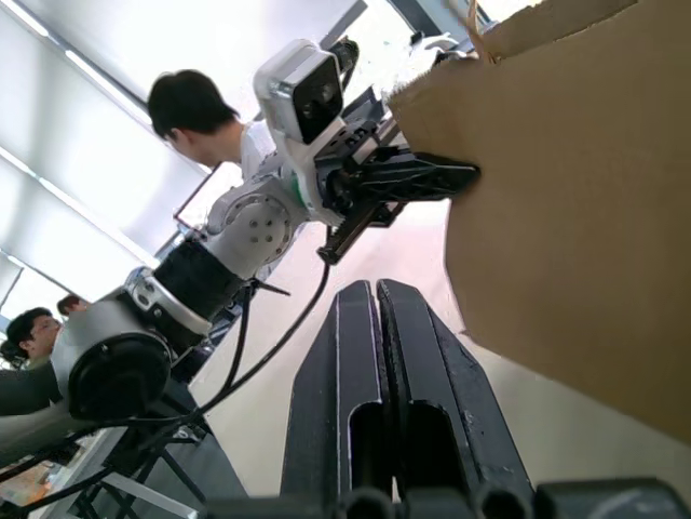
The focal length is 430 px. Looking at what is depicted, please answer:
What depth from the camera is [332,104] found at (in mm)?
244

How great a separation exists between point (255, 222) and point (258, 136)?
0.70 m

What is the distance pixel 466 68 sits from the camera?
0.541 ft

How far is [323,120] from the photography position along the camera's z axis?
0.25 metres

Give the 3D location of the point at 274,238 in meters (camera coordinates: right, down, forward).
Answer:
(-0.048, -0.016, 0.314)

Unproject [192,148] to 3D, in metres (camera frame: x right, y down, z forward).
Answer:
(-0.342, -0.260, 0.985)

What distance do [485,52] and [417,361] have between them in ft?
0.43

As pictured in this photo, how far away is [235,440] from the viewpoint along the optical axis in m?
0.43

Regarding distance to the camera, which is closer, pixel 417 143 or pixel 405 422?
pixel 405 422

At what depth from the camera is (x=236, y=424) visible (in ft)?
1.47

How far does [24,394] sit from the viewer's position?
27.0 cm

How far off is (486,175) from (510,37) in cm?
6.0

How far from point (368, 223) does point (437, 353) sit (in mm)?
187

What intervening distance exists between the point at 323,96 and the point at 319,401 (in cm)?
20.6

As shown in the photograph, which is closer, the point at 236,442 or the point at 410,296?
the point at 410,296

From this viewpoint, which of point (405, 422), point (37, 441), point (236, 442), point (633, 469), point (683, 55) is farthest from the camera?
point (236, 442)

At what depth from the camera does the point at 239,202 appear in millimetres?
301

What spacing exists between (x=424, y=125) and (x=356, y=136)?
0.175ft

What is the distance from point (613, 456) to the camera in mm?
173

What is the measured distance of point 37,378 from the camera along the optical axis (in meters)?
0.28

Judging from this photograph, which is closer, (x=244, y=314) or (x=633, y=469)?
(x=633, y=469)

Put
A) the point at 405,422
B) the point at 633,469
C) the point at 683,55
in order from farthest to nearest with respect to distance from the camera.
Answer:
the point at 633,469
the point at 683,55
the point at 405,422

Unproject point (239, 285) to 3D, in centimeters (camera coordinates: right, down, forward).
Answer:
(-7.5, 1.9, 31.8)
